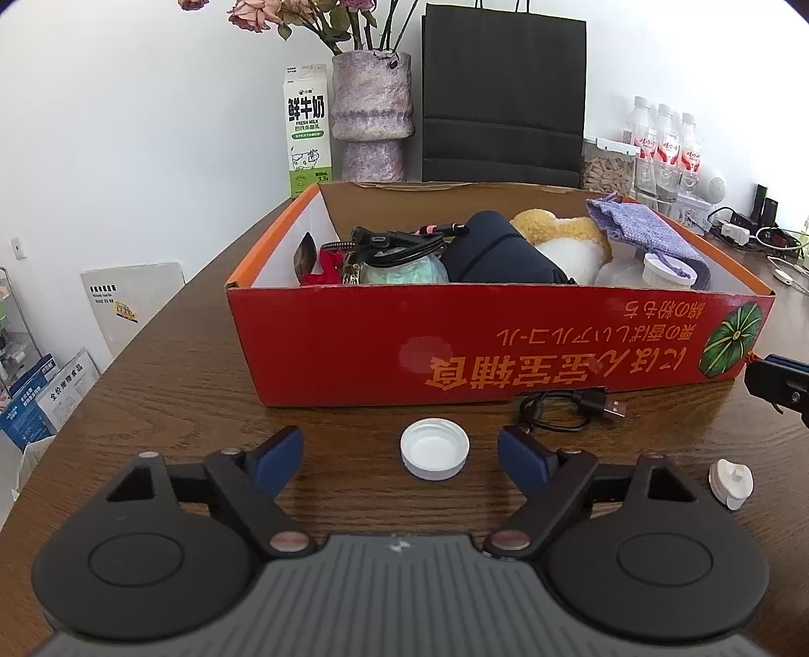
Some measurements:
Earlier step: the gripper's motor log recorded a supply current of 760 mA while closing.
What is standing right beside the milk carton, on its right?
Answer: A marbled purple and white vase is standing next to the milk carton.
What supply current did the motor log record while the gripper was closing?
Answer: 760 mA
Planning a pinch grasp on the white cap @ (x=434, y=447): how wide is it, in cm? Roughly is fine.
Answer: approx. 3 centimetres
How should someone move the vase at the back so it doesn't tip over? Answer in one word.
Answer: Slowly
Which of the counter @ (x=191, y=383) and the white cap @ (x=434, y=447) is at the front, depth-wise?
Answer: the white cap
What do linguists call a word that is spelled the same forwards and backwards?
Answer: A word that reads the same in both directions is called a palindrome.
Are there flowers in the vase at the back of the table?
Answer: Yes, the vase at the back holds some flowers.
